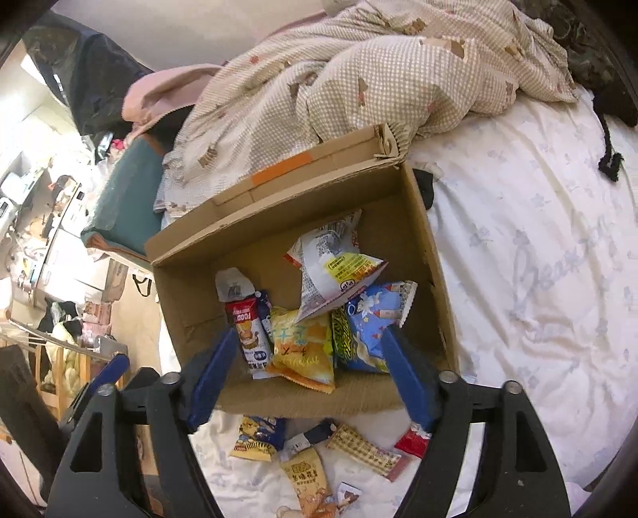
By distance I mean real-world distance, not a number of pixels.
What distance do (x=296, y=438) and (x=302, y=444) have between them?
11mm

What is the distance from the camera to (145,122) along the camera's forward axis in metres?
0.63

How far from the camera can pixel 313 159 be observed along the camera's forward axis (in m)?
0.33

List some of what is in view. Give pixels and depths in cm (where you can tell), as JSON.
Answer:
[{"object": "open cardboard box", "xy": [279, 235]}, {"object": "blue-yellow packet", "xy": [257, 438], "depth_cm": 24.5}, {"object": "silver bag", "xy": [339, 271], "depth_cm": 20.5}, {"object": "tan packet", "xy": [307, 478]}, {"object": "yellow bag", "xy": [303, 347], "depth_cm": 23.6}, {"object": "blue bag", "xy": [375, 319], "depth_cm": 20.6}]

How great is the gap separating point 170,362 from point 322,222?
393mm

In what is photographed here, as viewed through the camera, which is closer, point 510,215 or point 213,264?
point 510,215

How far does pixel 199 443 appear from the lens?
303mm

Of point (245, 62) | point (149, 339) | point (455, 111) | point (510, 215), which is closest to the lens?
point (510, 215)

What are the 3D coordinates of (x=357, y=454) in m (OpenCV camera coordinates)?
(0.053, 0.209, 0.207)

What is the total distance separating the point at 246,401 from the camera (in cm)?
24.2

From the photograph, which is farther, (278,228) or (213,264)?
(213,264)

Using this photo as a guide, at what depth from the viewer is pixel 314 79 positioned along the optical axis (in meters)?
0.37

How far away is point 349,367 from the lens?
0.24 metres

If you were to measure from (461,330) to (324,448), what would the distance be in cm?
20.8

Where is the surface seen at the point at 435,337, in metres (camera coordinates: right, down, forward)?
(0.130, 0.075, 0.222)

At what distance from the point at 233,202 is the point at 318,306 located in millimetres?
251

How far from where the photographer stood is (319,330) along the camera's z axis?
251 millimetres

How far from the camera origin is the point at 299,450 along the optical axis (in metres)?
0.23
